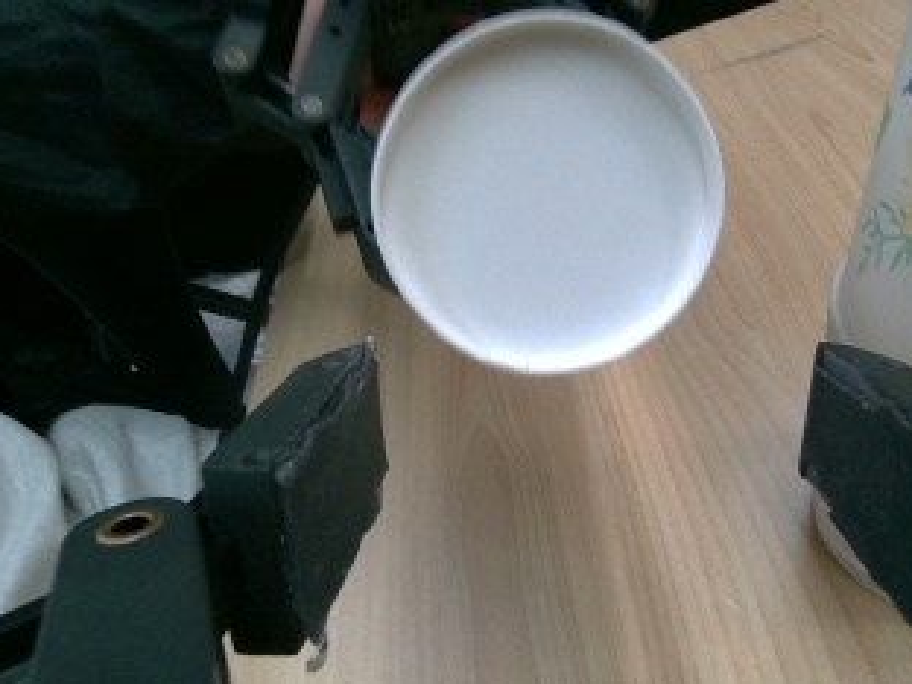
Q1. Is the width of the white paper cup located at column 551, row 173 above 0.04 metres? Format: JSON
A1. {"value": true}

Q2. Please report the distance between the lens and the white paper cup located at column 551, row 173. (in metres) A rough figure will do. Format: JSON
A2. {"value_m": 0.10}

